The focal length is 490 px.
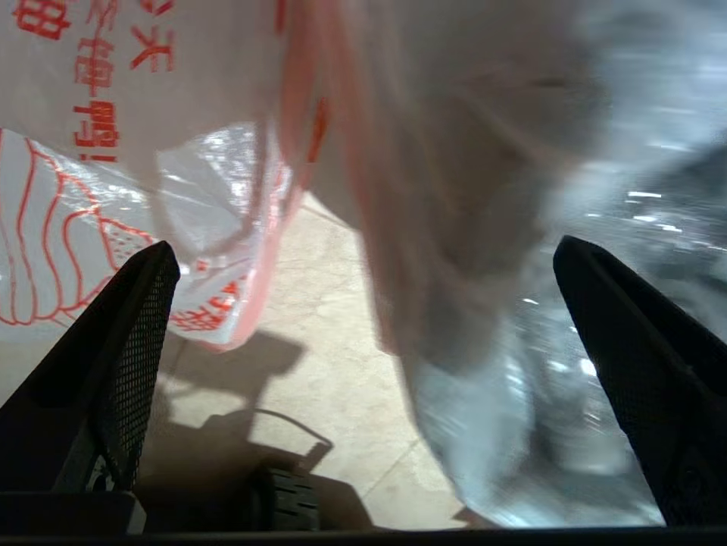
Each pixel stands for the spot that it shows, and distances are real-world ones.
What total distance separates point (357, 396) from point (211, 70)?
1.355 feet

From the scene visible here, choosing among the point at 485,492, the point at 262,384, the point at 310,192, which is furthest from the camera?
the point at 262,384

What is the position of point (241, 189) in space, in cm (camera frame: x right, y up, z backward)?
(-7.9, 5.3, -31.2)

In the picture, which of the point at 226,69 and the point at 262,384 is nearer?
the point at 226,69

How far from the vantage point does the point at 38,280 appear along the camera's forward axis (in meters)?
0.296

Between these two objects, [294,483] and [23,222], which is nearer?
[23,222]

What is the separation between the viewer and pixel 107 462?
9.3 centimetres

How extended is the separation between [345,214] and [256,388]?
0.232 meters

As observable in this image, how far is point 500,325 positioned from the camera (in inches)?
8.32

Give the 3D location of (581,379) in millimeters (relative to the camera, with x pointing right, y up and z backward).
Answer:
(99, -49, -235)

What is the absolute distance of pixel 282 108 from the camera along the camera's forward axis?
1.035 feet

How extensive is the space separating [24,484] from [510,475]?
211 mm

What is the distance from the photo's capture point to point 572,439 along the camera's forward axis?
239mm

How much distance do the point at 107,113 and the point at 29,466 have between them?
0.702 feet

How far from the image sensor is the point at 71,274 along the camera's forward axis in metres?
0.291

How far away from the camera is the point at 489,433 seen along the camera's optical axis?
222 millimetres

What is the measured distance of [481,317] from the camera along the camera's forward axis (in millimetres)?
206

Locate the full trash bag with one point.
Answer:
(519, 228)
